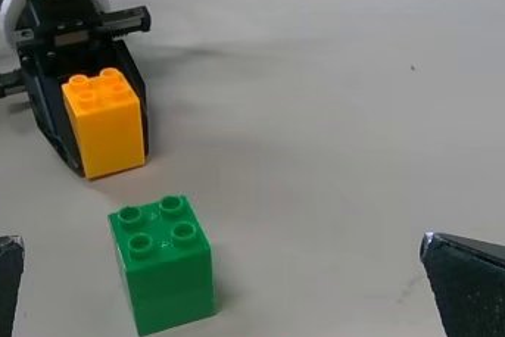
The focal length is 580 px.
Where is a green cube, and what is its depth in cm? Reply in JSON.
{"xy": [164, 250], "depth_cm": 19.8}
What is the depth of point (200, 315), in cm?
21.9
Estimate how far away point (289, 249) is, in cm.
24.2
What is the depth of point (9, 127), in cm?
33.5
